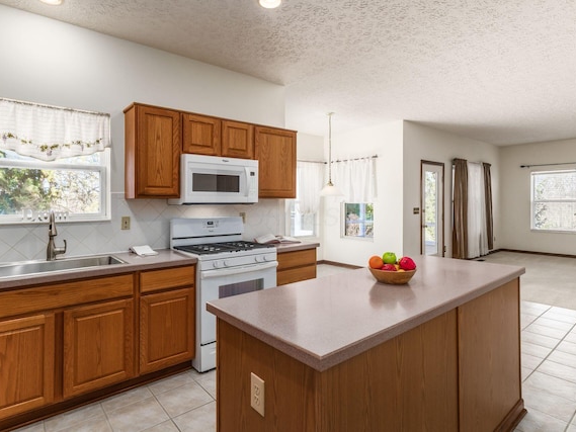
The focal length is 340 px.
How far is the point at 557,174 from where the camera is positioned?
26.6ft

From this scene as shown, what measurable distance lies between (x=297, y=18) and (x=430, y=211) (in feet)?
16.6

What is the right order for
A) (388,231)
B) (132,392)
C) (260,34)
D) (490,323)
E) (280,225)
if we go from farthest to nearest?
(388,231), (280,225), (260,34), (132,392), (490,323)

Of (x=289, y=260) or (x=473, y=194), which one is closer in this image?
(x=289, y=260)

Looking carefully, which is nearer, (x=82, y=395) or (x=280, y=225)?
(x=82, y=395)

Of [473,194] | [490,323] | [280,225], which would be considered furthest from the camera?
[473,194]

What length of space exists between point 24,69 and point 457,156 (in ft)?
24.2

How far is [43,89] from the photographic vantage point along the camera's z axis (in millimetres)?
2534

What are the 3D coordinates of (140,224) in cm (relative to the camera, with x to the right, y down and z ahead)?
(-134, 7, 299)

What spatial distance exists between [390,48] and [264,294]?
9.09 feet

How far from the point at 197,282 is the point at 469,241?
6.72 meters

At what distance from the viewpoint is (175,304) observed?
257 centimetres

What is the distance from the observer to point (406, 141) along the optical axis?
5.93 meters

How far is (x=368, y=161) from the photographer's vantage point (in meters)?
6.38

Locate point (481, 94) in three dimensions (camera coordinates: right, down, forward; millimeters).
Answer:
(2597, -1636, 4636)

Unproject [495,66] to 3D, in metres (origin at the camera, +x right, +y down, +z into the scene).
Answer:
(2.22, -1.60, 3.69)

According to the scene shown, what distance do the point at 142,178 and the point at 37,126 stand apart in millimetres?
836

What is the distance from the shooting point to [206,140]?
10.0 feet

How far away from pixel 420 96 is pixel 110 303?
14.6ft

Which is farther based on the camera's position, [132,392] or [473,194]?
[473,194]

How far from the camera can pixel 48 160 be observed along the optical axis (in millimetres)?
2536

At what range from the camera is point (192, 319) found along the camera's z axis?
267 centimetres

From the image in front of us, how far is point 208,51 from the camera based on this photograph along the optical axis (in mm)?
3184
